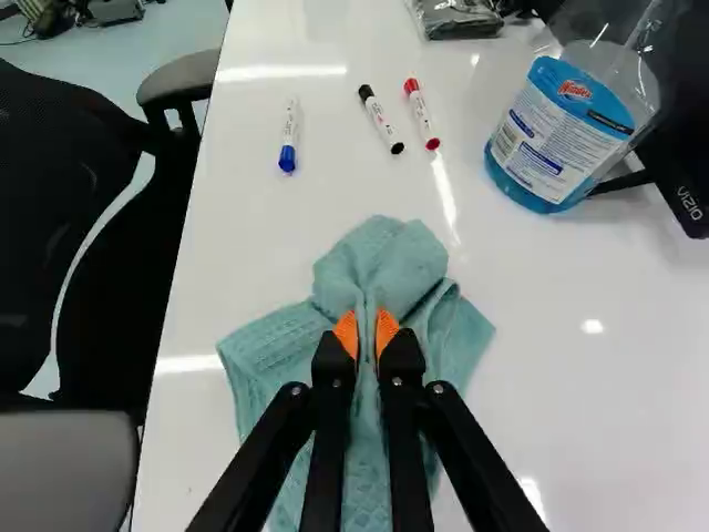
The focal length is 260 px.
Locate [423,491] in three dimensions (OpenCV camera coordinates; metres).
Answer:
(0.019, 0.069, 0.085)

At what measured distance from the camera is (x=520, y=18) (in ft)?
1.46

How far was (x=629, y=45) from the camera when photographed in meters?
0.16

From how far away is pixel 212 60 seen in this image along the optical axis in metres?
0.47

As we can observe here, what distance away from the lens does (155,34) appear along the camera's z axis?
1.91 m

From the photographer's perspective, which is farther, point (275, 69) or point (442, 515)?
point (275, 69)

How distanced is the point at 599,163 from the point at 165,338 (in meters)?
0.39

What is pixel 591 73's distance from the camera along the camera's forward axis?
178 mm

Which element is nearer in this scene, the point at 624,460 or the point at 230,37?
the point at 624,460

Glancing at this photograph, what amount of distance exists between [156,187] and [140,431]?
21.28 inches

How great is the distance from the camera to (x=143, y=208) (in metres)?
0.54

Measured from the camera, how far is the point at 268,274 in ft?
0.82

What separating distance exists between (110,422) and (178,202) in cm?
47.7

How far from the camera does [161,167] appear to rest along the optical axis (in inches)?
21.45

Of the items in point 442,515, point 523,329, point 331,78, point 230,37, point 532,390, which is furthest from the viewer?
point 230,37

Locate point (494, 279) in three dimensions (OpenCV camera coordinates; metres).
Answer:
(0.120, 0.003, 0.246)

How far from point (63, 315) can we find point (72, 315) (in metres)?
0.01

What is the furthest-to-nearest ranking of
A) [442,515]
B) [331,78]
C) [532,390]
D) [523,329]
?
[331,78], [523,329], [532,390], [442,515]

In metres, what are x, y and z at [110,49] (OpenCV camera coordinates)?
(-1.867, -1.667, 1.831)

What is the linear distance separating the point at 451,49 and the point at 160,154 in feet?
1.89

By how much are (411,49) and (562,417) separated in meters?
0.51

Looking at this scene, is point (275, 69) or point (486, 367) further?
point (275, 69)

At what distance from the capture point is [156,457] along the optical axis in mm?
188
